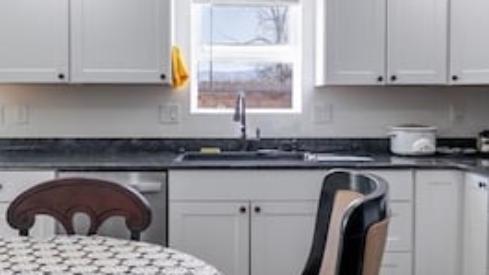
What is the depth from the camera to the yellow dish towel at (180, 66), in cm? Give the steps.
Opposite edges: (179, 46), (180, 88)
Actual span parallel to the image plane ~ 26.7 cm
Span in pixels = sqrt((180 - 179)**2 + (88 - 46)**2) = 42 px
Focal length ~ 550 px
Depth = focal length * actual span / span in pixels = 550 * 26.7 / 42 = 349.6 cm
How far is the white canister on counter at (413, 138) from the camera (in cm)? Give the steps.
Opposite edges: (389, 138), (437, 138)
Actual span parallel to the image plane ~ 30.1 cm
Span in pixels = 437 - 389 = 48 px
Depth = focal length * actual span / span in pixels = 550 * 30.1 / 48 = 344.9 cm
